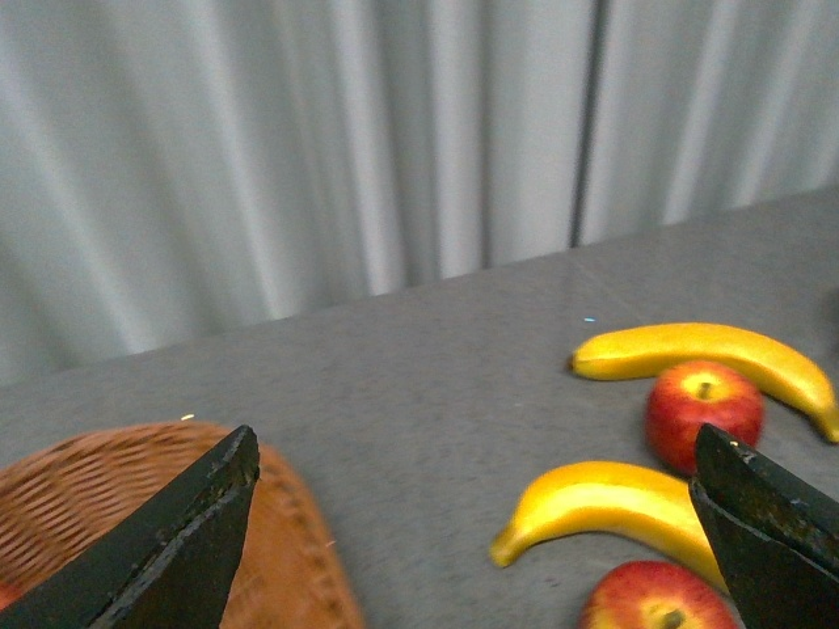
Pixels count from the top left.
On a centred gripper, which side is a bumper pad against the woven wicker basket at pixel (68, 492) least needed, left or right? right
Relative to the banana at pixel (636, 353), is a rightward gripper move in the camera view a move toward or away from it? toward
